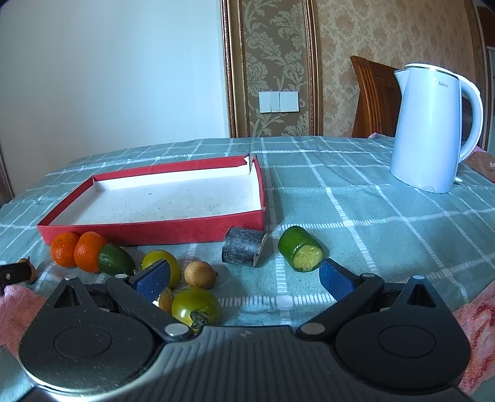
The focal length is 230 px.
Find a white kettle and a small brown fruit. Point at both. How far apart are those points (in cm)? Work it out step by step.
White kettle: pixel (427, 155), depth ≈ 30.6 cm
Small brown fruit: pixel (200, 274), depth ≈ 17.6 cm
Difference in the image plane ≈ 38.2 cm
Depth difference = 30.6 − 17.6 = 13.0 cm
Distance = √(difference in the image plane² + depth difference²) = √(38.2² + 13.0²) = 40.4 cm
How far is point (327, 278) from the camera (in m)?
0.116
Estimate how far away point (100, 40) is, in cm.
64.2
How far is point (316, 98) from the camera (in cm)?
90.6
